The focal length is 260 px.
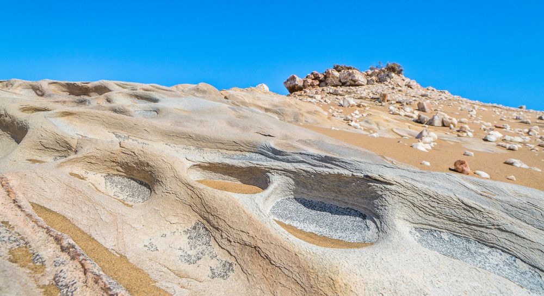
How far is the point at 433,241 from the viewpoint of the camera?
8.77 ft

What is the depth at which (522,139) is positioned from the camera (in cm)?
768

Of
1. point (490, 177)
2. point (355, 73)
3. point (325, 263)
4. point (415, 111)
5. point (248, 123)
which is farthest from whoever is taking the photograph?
point (355, 73)

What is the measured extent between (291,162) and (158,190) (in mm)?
1706

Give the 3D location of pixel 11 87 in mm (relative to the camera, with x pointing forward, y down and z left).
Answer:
(9750, -2250, 9697)

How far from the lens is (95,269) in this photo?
157 centimetres

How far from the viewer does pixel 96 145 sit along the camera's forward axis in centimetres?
342

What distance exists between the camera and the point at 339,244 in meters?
2.65

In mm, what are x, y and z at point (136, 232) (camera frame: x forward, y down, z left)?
(2436, 790, 1263)

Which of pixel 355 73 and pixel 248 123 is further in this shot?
pixel 355 73

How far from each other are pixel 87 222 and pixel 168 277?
931mm

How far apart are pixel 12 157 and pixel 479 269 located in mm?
5429

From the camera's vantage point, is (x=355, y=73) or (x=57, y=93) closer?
(x=57, y=93)

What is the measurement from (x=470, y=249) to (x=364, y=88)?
1846cm

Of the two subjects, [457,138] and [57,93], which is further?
[57,93]

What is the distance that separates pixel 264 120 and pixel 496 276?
14.0ft

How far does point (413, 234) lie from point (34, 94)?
41.1 feet

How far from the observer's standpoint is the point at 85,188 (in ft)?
8.77

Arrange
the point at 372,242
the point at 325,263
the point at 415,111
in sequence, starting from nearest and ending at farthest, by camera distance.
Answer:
1. the point at 325,263
2. the point at 372,242
3. the point at 415,111

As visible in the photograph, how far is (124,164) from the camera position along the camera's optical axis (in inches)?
132

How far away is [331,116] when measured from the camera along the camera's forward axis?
10.3m

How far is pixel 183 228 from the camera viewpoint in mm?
2582

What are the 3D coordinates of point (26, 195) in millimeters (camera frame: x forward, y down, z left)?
(2318, 424, 2171)
